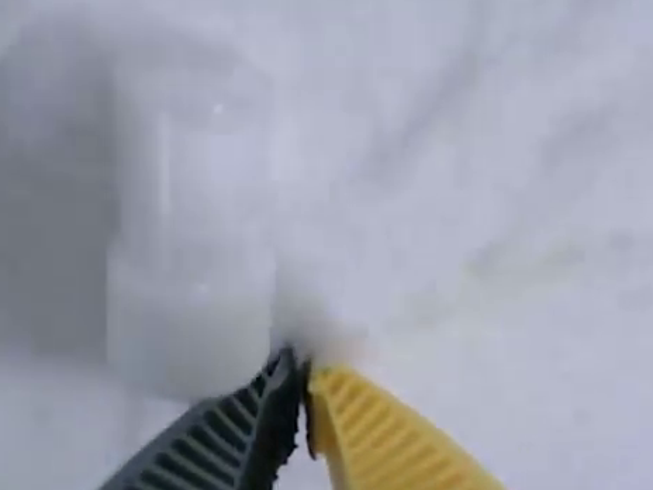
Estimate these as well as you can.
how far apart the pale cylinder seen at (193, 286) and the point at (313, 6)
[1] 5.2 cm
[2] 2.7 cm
1
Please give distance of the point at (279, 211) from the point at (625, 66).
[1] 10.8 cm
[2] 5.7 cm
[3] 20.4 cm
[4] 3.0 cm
2
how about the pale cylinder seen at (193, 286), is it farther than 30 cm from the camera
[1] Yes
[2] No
2
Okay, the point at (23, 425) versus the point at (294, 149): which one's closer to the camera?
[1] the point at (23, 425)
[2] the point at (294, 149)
2
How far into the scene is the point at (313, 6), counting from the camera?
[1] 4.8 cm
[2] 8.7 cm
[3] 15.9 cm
2
